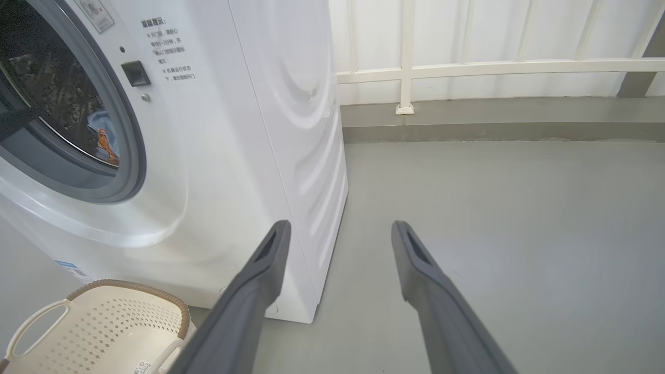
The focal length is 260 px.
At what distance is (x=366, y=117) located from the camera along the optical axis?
1.037 metres

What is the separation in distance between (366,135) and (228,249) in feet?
2.478

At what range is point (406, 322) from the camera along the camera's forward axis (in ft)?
1.527

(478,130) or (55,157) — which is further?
(478,130)

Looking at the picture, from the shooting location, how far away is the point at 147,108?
10.13 inches

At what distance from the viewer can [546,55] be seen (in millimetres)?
847

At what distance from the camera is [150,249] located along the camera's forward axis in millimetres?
400

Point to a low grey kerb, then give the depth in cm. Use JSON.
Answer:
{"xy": [493, 129], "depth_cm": 89.2}

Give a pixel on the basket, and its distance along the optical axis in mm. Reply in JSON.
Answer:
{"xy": [104, 322], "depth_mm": 484}

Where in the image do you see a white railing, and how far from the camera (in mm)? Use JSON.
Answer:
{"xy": [467, 67], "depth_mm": 872}

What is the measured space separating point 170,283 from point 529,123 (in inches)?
44.29

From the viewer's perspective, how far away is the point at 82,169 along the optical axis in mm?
405

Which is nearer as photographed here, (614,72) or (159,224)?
(159,224)

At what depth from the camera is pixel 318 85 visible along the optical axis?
1.489 ft

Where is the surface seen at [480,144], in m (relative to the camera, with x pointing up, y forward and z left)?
(0.152, 0.903, -0.524)

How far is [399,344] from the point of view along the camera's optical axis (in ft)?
1.438

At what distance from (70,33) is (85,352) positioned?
571 millimetres

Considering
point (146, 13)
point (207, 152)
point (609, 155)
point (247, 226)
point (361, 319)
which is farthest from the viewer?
point (609, 155)

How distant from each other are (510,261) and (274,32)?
60.6 cm

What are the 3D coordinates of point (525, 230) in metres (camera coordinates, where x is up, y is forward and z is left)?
(-0.102, 0.587, -0.448)
